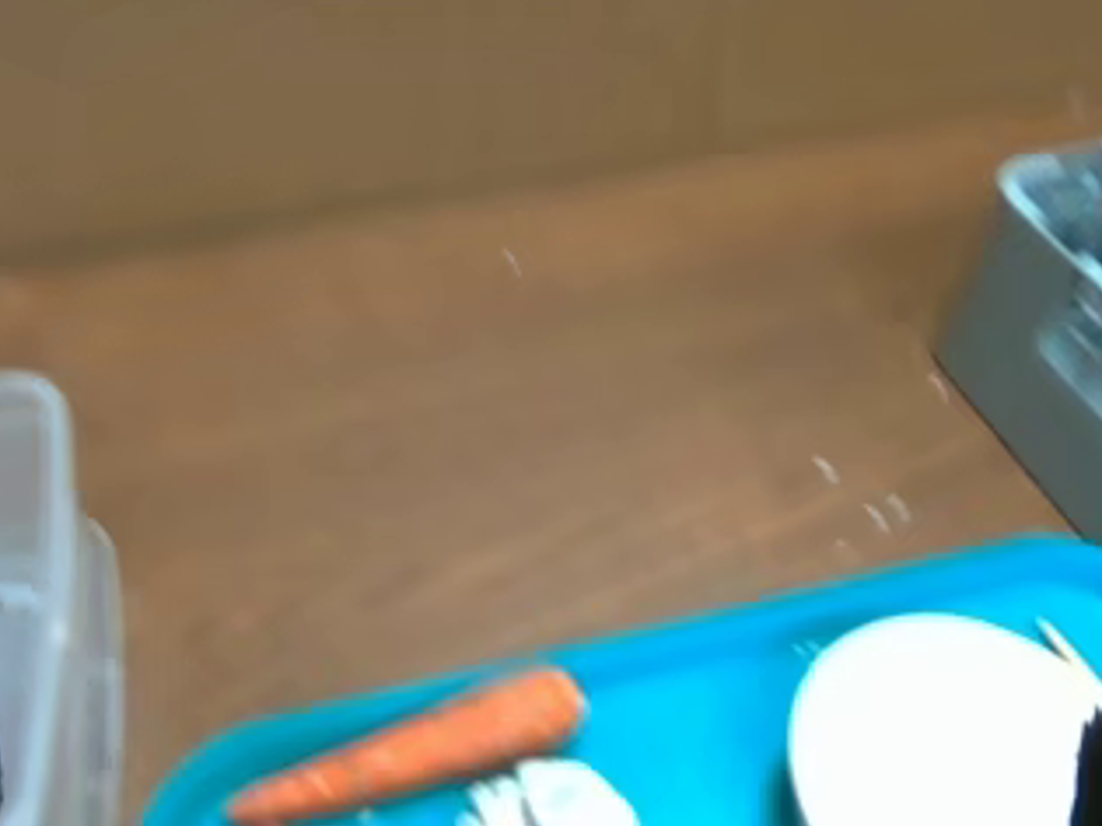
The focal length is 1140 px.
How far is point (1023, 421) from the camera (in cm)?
53.2
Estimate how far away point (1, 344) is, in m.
0.57
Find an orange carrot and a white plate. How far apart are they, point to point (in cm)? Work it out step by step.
Orange carrot: pixel (516, 719), depth: about 40.0 cm
White plate: pixel (942, 708), depth: about 38.8 cm
Gap in the image plane: about 14.7 cm
Depth gap = 40.0 - 38.8 = 1.2 cm
Distance = sqrt(gap in the image plane^2 + depth gap^2) = sqrt(14.7^2 + 1.2^2) = 14.7 cm
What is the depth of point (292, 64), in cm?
59.1
